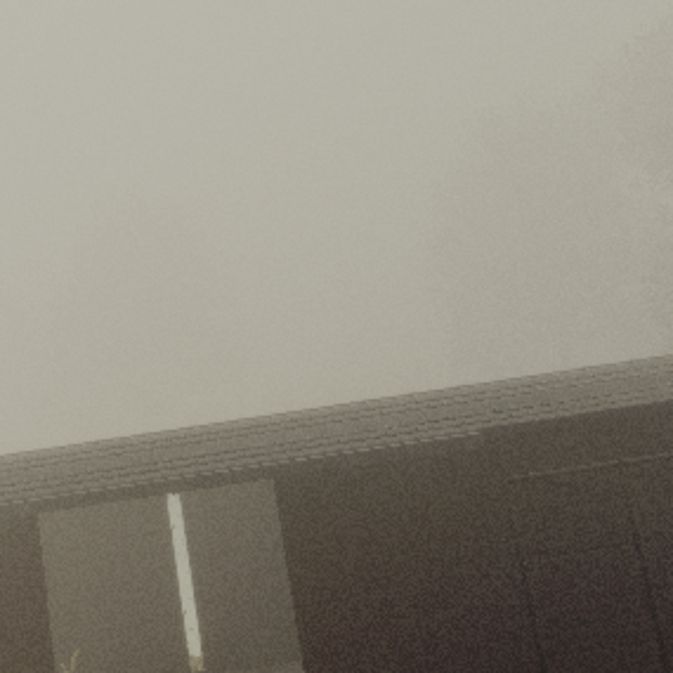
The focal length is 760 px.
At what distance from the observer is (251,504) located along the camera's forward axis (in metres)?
12.5

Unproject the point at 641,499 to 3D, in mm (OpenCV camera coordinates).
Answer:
(3287, 1726, 9894)

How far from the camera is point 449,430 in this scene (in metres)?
9.58

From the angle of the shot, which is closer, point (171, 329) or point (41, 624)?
point (41, 624)

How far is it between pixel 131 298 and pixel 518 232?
28.7m

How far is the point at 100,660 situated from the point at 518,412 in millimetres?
7390

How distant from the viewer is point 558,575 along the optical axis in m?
9.73

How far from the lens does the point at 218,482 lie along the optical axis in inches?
350

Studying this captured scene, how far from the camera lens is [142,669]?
12206 mm

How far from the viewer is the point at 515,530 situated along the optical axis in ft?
31.5

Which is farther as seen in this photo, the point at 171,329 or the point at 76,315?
the point at 171,329

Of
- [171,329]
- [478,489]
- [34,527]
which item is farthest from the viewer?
[171,329]

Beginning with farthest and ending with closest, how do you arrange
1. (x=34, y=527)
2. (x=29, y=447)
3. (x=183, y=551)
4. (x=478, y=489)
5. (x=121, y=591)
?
(x=29, y=447), (x=183, y=551), (x=121, y=591), (x=478, y=489), (x=34, y=527)

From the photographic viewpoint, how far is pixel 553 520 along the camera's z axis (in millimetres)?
9724

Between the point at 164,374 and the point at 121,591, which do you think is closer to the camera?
the point at 121,591
